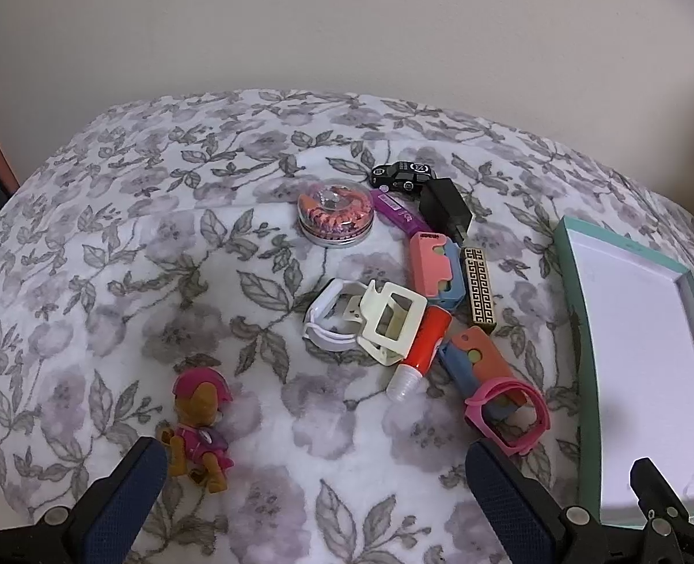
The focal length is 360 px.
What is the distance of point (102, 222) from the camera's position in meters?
0.361

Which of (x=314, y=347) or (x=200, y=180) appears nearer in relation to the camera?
(x=314, y=347)

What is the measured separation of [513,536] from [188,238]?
0.351 meters

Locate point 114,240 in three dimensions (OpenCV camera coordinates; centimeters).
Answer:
(-25.6, -5.6, 33.4)

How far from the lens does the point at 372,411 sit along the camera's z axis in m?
0.233

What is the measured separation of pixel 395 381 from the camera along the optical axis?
231mm

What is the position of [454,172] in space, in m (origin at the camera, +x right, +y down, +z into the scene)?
(0.130, -0.134, 0.401)

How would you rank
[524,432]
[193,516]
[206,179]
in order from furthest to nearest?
1. [206,179]
2. [524,432]
3. [193,516]

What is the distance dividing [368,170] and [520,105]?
31.7 centimetres

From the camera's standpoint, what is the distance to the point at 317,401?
236mm

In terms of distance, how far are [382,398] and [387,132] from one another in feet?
1.190

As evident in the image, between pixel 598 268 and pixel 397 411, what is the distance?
0.282 m

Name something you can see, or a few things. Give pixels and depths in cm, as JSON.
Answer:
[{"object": "black toy car", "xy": [402, 174], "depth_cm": 35.8}, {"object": "small pink-and-brown plastic puppy figurine", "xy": [201, 428], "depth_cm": 19.8}, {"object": "pink-and-blue foam-like block", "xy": [434, 269], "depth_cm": 28.4}, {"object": "pink plastic watch strap", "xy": [509, 416], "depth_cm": 22.9}, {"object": "red-and-white tube", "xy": [420, 353], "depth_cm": 23.5}, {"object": "black-and-gold patterned bar", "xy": [480, 287], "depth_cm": 28.1}]

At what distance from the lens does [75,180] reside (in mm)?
438

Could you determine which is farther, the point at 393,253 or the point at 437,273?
the point at 393,253

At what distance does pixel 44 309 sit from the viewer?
28.3cm

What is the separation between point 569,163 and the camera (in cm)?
45.0

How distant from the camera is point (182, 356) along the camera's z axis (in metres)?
0.254
